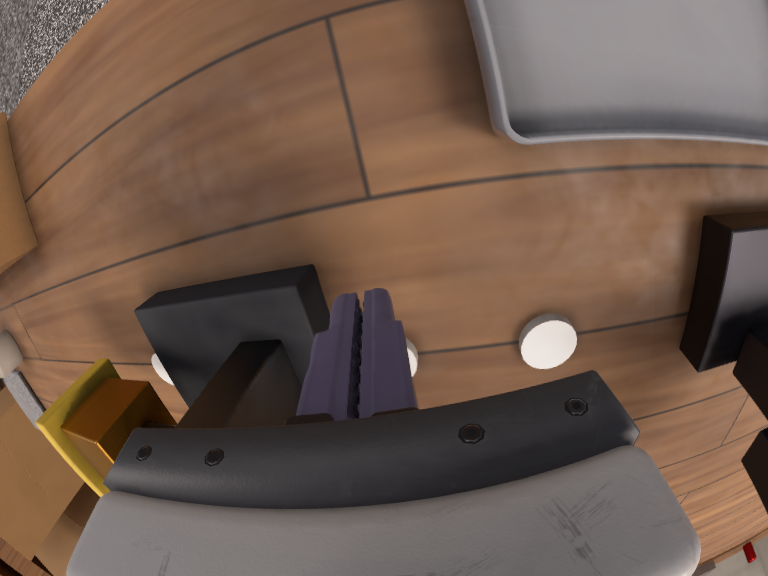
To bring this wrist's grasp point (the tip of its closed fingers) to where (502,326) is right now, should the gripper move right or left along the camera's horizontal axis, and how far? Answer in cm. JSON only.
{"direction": "right", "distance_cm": 7.9}

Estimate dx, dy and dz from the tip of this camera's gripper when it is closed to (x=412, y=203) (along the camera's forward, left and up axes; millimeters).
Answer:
(20, -23, 53)

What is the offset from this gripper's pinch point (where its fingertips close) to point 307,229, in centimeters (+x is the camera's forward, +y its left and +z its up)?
(3.5, 3.4, 4.3)

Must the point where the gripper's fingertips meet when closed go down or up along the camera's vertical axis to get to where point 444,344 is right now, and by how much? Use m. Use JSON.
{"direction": "down", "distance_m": 0.025}

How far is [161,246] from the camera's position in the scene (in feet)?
0.682

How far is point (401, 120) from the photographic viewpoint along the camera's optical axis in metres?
0.154

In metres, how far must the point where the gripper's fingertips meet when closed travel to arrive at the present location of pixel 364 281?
0.047

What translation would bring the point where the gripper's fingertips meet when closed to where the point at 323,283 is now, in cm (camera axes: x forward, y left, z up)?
(4.9, 2.7, 1.3)

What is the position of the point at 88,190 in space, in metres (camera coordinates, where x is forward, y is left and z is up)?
(0.196, 0.236, 0.078)

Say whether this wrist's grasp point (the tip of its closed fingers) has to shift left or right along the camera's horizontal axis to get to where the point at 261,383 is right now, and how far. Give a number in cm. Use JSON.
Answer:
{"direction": "left", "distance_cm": 5.2}

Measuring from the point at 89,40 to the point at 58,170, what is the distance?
11.6cm

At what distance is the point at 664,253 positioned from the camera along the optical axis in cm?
15.9

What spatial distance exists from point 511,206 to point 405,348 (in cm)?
10.2

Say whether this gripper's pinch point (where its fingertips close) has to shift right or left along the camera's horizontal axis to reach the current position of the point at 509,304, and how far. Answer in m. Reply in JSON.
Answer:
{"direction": "right", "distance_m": 0.081}

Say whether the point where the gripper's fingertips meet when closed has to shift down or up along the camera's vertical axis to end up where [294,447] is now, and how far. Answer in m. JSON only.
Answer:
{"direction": "down", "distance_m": 0.020}

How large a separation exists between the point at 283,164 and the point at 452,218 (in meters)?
0.094

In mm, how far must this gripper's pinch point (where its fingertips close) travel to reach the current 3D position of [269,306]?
59

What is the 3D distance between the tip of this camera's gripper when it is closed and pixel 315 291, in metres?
0.051

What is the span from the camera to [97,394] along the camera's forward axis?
0.546ft

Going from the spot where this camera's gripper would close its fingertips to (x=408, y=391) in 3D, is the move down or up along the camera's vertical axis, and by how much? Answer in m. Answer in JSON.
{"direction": "down", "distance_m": 0.017}
